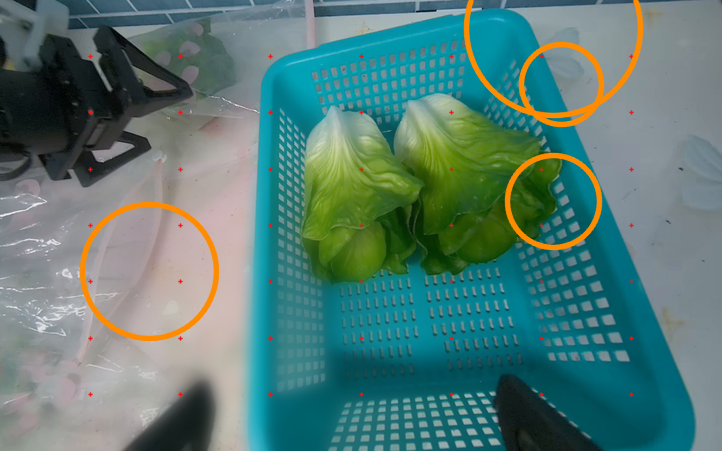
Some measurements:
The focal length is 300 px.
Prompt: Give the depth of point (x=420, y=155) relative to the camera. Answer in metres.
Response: 0.274

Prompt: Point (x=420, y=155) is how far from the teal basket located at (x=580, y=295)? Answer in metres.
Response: 0.161

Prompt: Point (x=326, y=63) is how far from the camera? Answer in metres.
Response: 0.314

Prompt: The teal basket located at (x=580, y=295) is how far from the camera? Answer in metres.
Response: 0.232

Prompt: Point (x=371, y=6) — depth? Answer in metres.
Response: 0.475

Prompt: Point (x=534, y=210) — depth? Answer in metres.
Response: 0.243

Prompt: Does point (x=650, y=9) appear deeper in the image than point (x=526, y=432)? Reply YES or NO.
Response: YES.

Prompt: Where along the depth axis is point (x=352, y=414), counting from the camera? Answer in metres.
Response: 0.252

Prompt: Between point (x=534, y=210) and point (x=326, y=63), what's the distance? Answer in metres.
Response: 0.241

